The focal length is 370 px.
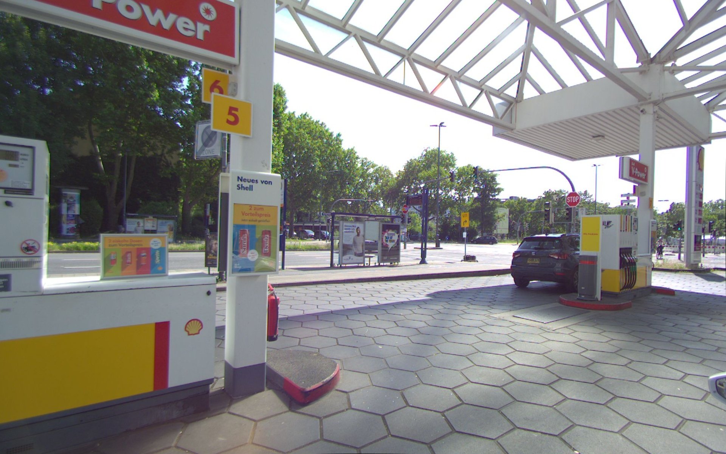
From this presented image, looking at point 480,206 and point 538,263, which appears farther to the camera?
point 480,206

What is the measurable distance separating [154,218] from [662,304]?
33.5 metres

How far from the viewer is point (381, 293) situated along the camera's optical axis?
8.29 meters

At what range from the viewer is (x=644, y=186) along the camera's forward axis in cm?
1001

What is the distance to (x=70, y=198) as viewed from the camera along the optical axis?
31.8 metres

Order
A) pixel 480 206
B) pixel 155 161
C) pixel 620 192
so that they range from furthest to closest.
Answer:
pixel 480 206 > pixel 155 161 > pixel 620 192

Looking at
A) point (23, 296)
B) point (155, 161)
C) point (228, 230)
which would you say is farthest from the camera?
point (155, 161)

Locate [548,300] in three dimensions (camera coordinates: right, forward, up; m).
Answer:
(3.99, 8.14, -1.48)

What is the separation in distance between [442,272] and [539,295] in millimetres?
4502

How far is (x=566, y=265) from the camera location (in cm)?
960

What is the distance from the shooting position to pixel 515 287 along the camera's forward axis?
399 inches

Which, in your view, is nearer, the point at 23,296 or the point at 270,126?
the point at 270,126

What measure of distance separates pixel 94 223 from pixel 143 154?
33.3 ft

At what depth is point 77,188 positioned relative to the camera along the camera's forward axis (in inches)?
1494

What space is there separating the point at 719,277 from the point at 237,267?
17617 mm

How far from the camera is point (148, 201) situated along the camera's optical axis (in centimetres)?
3618

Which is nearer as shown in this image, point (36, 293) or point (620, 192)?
point (36, 293)

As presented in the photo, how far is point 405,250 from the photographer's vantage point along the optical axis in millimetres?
30126

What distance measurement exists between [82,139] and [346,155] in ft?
113

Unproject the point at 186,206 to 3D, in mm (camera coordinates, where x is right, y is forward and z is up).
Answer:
(-19144, 39728, 2365)

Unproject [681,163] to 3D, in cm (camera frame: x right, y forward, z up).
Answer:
(1579, 1863, 320)

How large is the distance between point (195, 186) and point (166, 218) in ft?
27.9

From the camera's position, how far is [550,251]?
9.79 m
